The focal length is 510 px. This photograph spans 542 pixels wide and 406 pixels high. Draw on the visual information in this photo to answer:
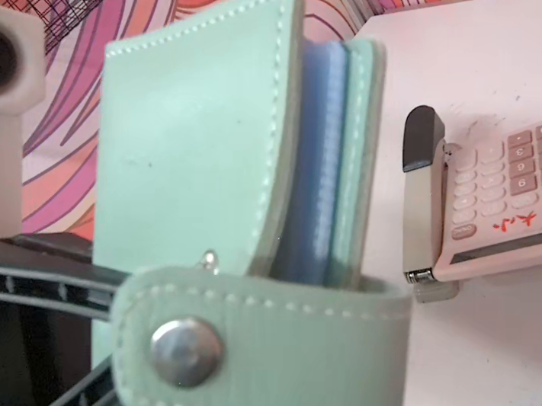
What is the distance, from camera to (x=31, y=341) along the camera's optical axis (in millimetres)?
156

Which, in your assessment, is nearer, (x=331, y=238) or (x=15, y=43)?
(x=331, y=238)

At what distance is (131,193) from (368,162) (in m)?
0.061

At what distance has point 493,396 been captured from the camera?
294mm

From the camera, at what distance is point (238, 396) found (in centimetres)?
7.5

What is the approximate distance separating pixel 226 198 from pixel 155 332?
3.3cm

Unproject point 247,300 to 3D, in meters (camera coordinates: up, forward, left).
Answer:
(-0.013, 0.075, 0.003)

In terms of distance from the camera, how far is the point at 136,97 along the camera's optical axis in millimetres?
121

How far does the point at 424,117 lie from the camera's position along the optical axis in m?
0.410

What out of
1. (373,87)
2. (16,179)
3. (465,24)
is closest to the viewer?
(373,87)

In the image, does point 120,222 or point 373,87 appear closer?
point 373,87

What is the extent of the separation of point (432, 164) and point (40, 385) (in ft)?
1.002

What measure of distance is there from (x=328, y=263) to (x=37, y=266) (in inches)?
3.32

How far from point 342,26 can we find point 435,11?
184 mm

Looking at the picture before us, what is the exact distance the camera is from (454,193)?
38.6cm

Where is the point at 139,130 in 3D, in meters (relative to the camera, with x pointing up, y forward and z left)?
(0.016, 0.121, 0.030)

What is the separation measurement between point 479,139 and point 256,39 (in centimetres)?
39.2

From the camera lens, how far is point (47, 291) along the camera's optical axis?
13.6cm

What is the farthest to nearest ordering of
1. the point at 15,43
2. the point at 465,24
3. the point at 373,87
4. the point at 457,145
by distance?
the point at 465,24 > the point at 457,145 > the point at 15,43 > the point at 373,87

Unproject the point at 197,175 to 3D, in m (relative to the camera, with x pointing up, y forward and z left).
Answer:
(0.005, 0.108, 0.015)

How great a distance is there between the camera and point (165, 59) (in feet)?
0.375

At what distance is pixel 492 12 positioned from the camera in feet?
1.847

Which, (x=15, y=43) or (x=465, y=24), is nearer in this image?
(x=15, y=43)
